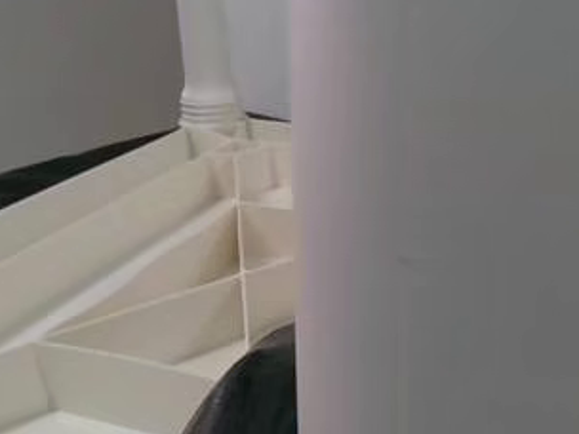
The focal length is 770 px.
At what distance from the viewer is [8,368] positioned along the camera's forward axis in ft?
1.10

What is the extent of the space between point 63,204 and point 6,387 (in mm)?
188

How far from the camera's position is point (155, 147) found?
583 mm

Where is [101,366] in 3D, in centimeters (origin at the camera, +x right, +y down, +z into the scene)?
(-7.6, 6.2, 32.6)

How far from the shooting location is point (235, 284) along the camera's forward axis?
37.1 cm

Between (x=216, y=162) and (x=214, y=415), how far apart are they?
0.51m

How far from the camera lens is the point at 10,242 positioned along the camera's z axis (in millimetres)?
463

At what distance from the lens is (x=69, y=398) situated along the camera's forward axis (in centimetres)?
33.5

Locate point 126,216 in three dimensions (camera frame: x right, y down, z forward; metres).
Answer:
(-0.099, 0.000, 0.501)

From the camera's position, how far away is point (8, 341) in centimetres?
38.3

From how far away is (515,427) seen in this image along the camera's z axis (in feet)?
0.17

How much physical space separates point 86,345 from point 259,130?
0.30 m

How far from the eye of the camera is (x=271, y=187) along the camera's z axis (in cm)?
55.4

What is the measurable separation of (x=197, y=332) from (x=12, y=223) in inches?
6.50

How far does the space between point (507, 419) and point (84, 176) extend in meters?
0.50

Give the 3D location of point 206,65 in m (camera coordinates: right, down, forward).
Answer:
(-0.060, -0.112, 0.603)

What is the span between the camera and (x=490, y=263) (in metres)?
0.05
